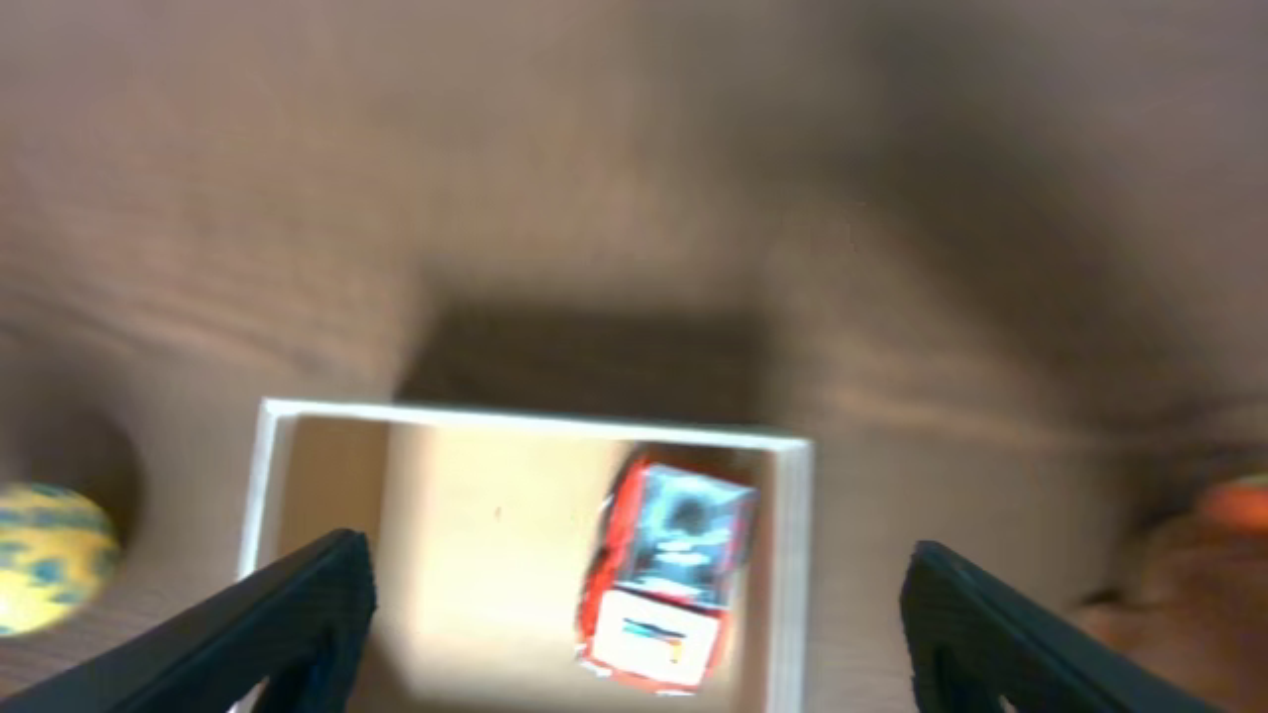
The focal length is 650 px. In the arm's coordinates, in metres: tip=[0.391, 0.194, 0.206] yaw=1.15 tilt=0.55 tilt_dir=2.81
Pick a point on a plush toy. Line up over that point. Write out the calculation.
Plush toy: pixel (60, 545)
Where the gripper would land: (651, 494)
Error right in the image ≈ -0.263 m
Error up in the image ≈ -0.030 m
Image right, in the arm's axes = (cos(yaw), sin(yaw)) = (cos(1.15), sin(1.15)) = (0.408, 0.913)
Image up, in the arm's axes = (-sin(yaw), cos(yaw)) = (-0.913, 0.408)
Move = error right · image right + error up · image up = -0.263 · (0.408, 0.913) + (-0.030) · (-0.913, 0.408) = (-0.080, -0.252) m
Target = tip + move = (0.391, 0.194) + (-0.080, -0.252) = (0.311, -0.058) m
Distance to move = √((-0.080)² + (-0.252)²) = 0.264 m
Lined up already (within 0.02 m)? 0.264 ≥ 0.02, so no
